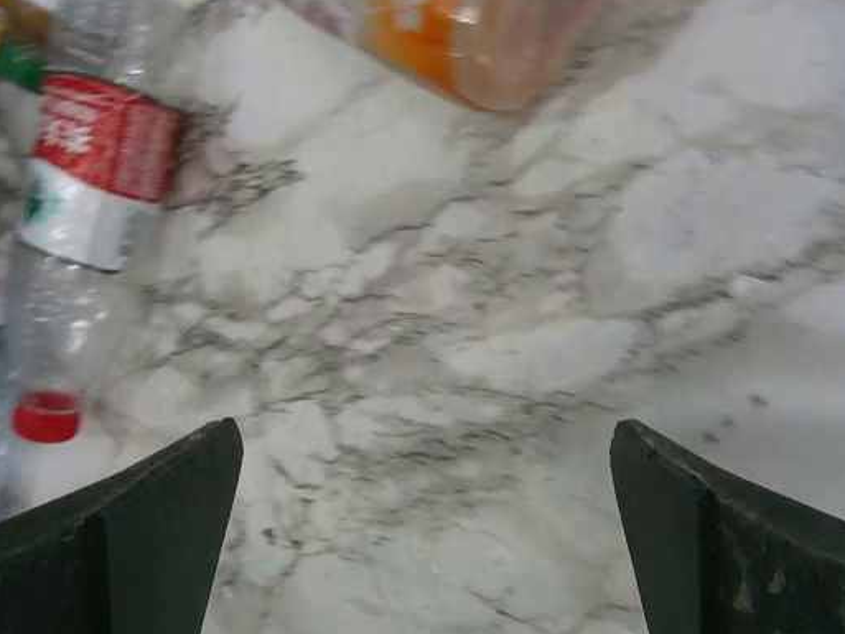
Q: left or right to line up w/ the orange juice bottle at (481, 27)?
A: right
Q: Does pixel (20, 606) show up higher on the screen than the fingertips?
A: no
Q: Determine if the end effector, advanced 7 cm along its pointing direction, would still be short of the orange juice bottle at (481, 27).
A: yes
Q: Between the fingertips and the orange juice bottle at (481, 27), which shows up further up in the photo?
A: the orange juice bottle at (481, 27)
